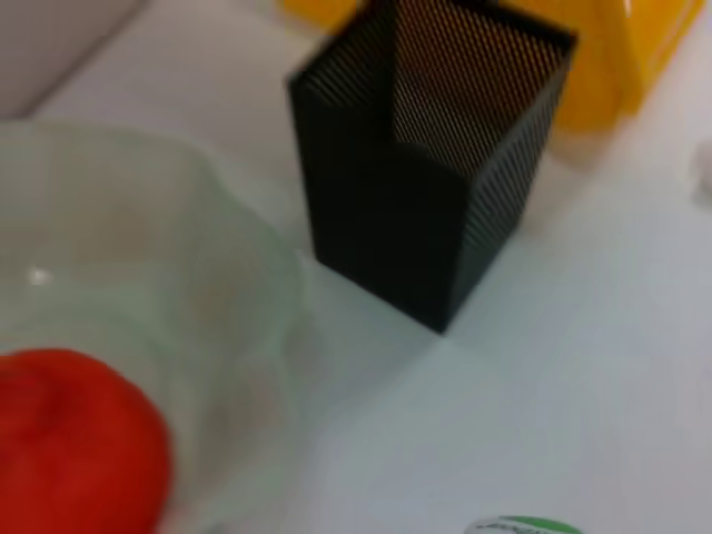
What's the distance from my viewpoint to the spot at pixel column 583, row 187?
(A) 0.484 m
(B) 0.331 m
(B)
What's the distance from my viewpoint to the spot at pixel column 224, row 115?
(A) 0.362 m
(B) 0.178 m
(A)
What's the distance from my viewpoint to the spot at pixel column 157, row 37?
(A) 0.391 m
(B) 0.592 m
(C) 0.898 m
(A)
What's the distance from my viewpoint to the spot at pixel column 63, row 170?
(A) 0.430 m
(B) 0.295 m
(B)
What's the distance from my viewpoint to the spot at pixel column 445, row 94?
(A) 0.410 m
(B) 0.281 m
(B)
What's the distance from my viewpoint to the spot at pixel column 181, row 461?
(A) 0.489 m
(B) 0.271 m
(B)
